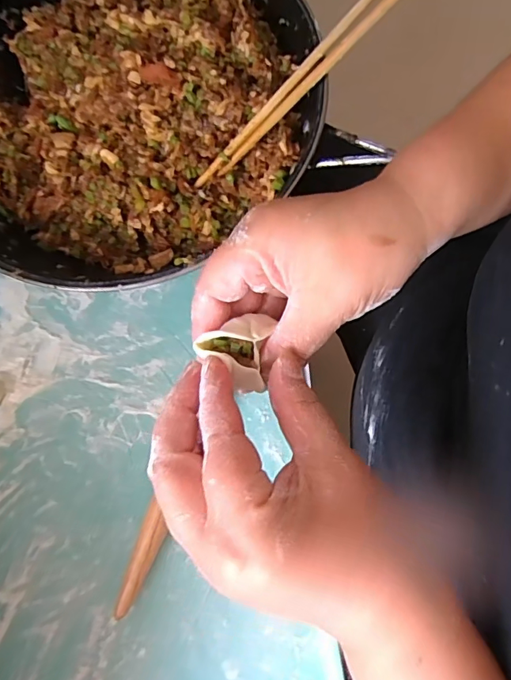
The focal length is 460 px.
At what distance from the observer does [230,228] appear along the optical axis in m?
0.367

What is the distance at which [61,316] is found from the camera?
0.430m

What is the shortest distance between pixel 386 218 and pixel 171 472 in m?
0.134

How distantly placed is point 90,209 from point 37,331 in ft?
0.388

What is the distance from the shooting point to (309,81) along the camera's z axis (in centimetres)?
32.6

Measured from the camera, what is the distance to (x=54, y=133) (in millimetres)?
375

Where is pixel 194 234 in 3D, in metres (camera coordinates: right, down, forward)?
(-0.046, -0.087, 0.375)

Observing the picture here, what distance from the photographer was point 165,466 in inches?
7.37

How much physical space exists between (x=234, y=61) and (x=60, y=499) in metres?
0.372

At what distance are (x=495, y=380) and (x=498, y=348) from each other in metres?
0.014

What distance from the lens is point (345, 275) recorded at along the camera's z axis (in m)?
0.192

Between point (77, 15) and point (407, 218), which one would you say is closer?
point (407, 218)

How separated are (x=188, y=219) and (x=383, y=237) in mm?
219

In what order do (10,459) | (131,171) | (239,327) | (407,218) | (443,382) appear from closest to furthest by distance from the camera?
(407,218)
(239,327)
(443,382)
(131,171)
(10,459)

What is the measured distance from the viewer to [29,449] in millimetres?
412

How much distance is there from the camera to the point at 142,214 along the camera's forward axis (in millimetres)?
375

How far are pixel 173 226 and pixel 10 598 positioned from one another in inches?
12.01

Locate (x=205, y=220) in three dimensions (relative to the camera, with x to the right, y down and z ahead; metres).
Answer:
(-0.036, -0.096, 0.368)

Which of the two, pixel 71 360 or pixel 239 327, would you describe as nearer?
pixel 239 327

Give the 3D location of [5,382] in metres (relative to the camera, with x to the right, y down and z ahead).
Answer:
(-0.201, 0.031, 0.422)

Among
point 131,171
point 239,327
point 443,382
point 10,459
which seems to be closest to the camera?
point 239,327

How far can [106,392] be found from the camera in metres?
0.411

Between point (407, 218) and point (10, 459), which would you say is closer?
point (407, 218)
